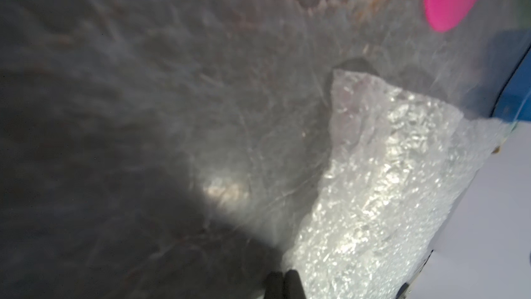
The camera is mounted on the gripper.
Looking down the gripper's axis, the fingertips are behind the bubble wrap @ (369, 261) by 6.8 cm.
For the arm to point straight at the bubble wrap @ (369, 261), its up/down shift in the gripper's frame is 6.8 cm down.
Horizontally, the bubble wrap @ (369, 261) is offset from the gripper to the right.
